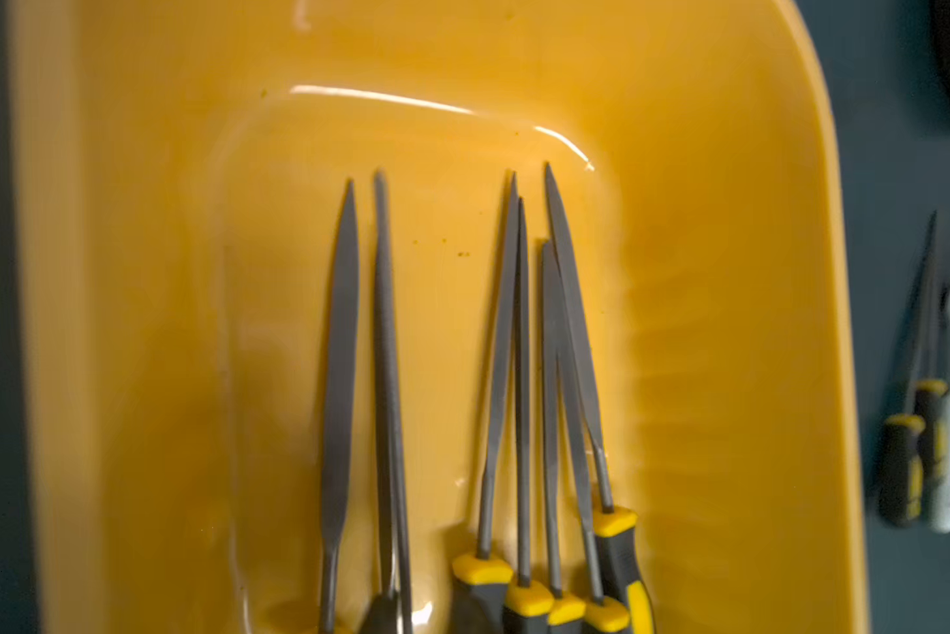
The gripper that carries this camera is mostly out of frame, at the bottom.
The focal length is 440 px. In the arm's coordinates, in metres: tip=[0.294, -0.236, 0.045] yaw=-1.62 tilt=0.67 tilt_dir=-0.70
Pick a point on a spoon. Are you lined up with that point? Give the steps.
Spoon: at (947, 510)
Spot straight below the gripper: (432, 623)
Offset right in the image ≈ 0.363 m
Offset up in the image ≈ -0.020 m, after correcting for the viewing angle (in raw pixels, the point is above the landing spot)
Image right, in the arm's axes = (cos(yaw), sin(yaw)) = (cos(-1.62), sin(-1.62)) = (-0.049, -0.999)
Image up, in the arm's axes = (-sin(yaw), cos(yaw)) = (0.999, -0.049)
Move = offset right × image right + offset up × image up = 0.363 × (-0.049, -0.999) + (-0.020) × (0.999, -0.049) = (-0.038, -0.362) m
New position = tip + move = (0.294, -0.236) + (-0.038, -0.362) = (0.256, -0.598) m
Length of the move = √((-0.038)² + (-0.362)²) = 0.364 m
Lined up (within 0.02 m)? 0.364 ≥ 0.02, so no
